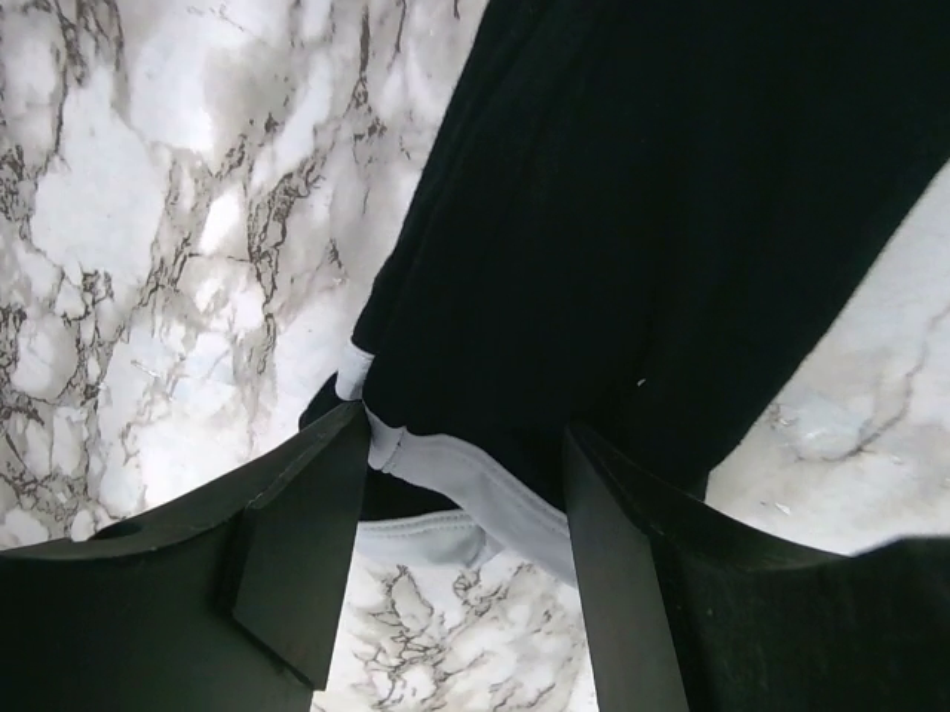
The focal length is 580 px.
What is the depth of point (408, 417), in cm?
15.0
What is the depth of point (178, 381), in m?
0.189
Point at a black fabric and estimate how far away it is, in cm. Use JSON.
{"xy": [664, 186], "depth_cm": 12.6}
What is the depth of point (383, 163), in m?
0.145
